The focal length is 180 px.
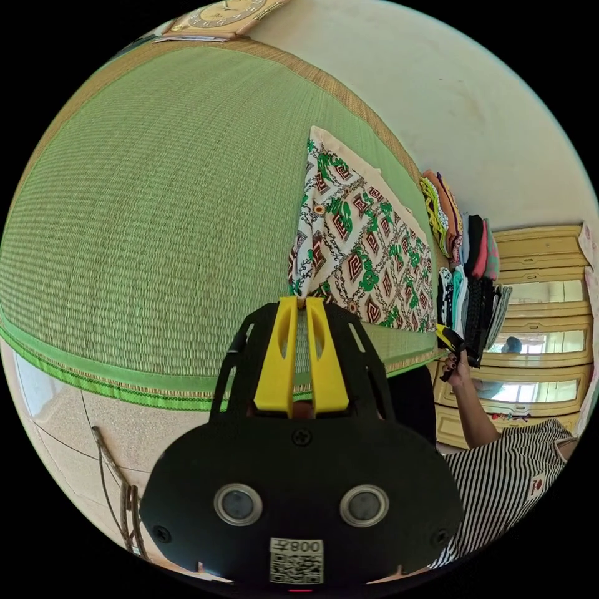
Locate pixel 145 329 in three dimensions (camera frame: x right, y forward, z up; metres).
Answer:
(-0.136, 0.116, -0.021)

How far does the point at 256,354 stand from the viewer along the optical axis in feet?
0.263

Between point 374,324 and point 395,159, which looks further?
point 395,159

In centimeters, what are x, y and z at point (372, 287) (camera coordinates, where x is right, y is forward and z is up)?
(11.9, 28.3, 3.0)

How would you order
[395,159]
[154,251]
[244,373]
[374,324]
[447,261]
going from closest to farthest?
[244,373], [154,251], [374,324], [395,159], [447,261]

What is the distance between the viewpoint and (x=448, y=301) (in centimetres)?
61.7

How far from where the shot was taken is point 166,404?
11.8cm

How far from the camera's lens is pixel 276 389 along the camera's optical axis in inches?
2.62

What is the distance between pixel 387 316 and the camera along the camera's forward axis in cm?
31.4

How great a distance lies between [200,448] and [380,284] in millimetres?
326

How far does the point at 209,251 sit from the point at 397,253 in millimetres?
376

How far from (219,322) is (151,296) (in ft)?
0.225

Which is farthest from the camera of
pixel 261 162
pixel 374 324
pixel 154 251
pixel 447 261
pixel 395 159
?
pixel 447 261

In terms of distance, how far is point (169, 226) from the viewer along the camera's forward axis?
0.131 meters

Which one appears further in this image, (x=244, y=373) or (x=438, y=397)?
(x=438, y=397)

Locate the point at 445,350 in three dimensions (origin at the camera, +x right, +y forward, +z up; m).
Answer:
(0.669, 0.639, -0.213)

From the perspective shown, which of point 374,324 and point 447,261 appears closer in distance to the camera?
point 374,324

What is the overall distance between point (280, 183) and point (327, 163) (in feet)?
0.368

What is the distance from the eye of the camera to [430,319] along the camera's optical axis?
0.483m

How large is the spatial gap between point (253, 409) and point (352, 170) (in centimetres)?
38.2

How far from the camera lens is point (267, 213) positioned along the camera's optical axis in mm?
193

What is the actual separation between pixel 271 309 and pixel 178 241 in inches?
4.75

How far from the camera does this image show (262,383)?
6.9cm
